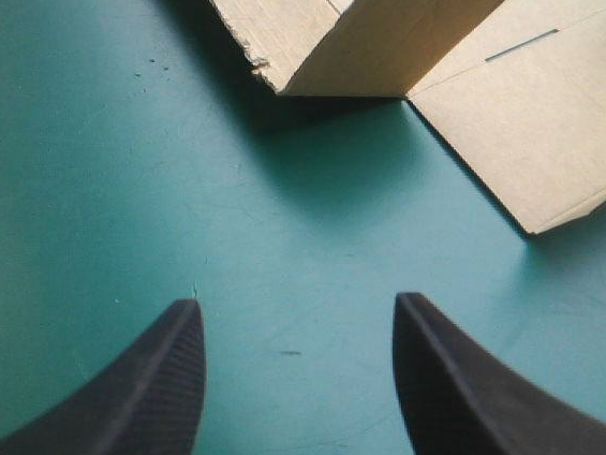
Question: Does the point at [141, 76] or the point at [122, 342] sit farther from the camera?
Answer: point at [141, 76]

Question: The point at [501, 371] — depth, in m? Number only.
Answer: 0.085

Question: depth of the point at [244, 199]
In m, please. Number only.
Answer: 0.266

